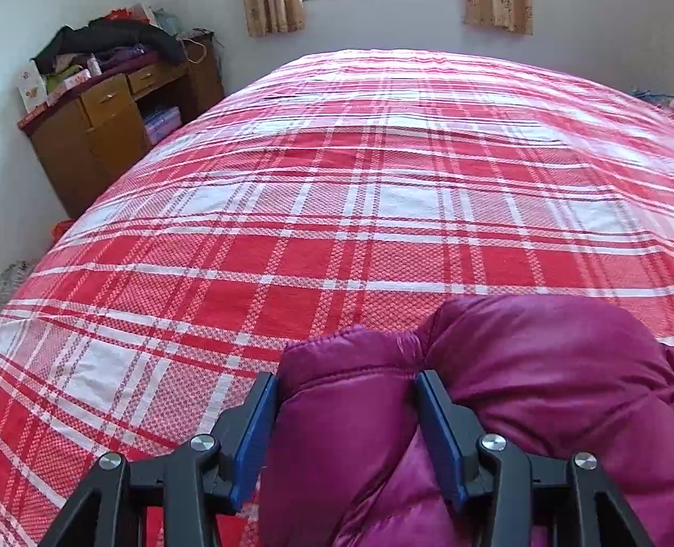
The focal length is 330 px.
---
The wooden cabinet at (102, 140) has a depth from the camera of 1.047 m.
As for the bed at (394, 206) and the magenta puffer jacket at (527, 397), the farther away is the bed.
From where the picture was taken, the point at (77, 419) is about 0.128 m away.
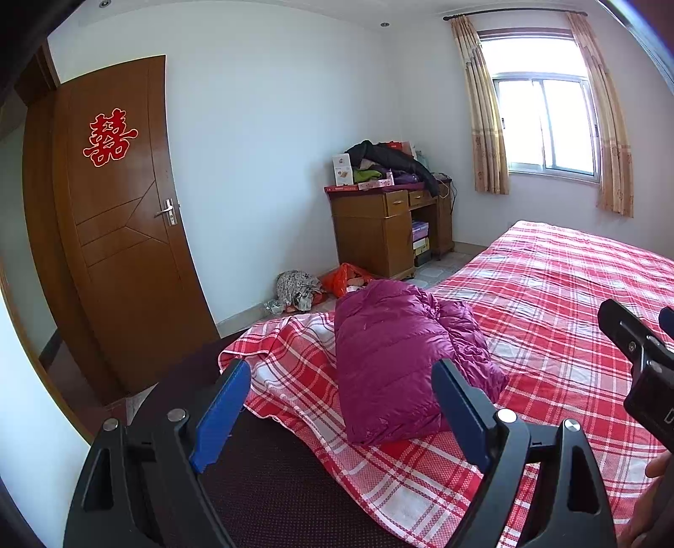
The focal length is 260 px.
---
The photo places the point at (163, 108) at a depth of 0.957 m.
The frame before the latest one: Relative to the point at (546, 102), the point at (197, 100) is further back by 1.172 m.
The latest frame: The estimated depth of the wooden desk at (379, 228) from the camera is 1.797 m.
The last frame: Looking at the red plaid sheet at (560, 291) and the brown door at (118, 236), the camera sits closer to the red plaid sheet.
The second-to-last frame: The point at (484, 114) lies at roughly 0.374 m from the camera.
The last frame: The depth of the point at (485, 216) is 2.168 m.
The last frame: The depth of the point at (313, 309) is 1.884 m.
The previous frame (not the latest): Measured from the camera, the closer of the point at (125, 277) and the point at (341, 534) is the point at (341, 534).
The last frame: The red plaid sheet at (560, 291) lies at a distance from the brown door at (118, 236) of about 1.908 m.
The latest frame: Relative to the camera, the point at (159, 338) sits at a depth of 1.325 m.
